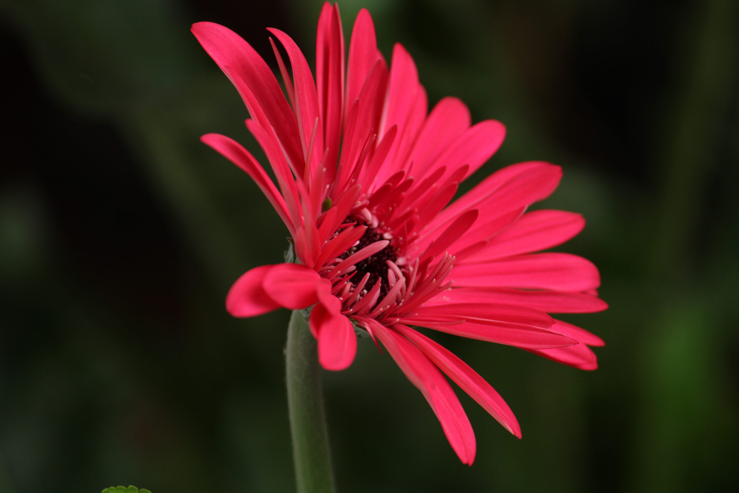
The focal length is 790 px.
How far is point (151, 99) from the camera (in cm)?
22.3
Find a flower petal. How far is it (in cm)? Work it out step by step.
Pixel: (530, 299)
Edge pixels: (445, 292), (607, 304)
Apparent size = sqrt((607 - 445)^2 + (304 - 292)^2) = 162 px
True size: about 3.4 cm
Depth = focal length * true size / apparent size = 790 * 3.4 / 162 = 16.6 cm
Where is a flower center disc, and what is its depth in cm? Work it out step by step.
Pixel: (373, 261)
Edge pixels: (368, 227), (380, 298)
Apparent size = sqrt((380 - 368)^2 + (298 - 227)^2) = 72 px
True size: about 1.6 cm
Depth = focal length * true size / apparent size = 790 * 1.6 / 72 = 17.6 cm
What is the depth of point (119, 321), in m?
0.227
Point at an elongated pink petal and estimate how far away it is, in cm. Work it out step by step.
Pixel: (495, 332)
Edge pixels: (400, 318), (576, 342)
Apparent size = sqrt((576 - 400)^2 + (342 - 318)^2) = 178 px
True size: about 3.3 cm
Depth = focal length * true size / apparent size = 790 * 3.3 / 178 = 14.6 cm
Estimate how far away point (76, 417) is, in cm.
21.4
